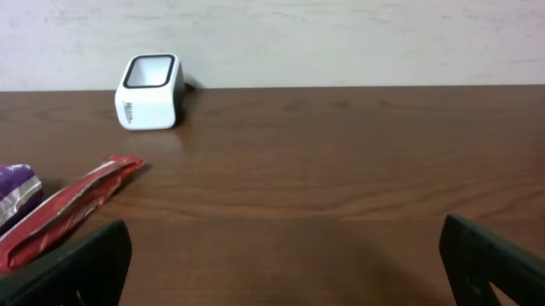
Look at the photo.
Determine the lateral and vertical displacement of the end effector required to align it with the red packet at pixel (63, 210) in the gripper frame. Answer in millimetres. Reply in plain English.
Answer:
Aligning the claw with the red packet at pixel (63, 210) in the gripper's frame takes 210 mm to the left and 118 mm down.
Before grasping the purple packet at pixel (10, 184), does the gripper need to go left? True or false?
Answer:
True.
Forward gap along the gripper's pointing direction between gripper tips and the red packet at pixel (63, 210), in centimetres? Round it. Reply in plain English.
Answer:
The gripper's remaining advance to be level with the red packet at pixel (63, 210) is 16 cm.
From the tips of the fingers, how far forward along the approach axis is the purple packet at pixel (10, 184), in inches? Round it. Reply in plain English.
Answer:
The remaining forward travel before the fingers are even with the purple packet at pixel (10, 184) is 7 in.
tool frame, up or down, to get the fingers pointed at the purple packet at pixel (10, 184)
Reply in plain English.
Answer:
In gripper coordinates, the vertical direction toward the purple packet at pixel (10, 184) is down.
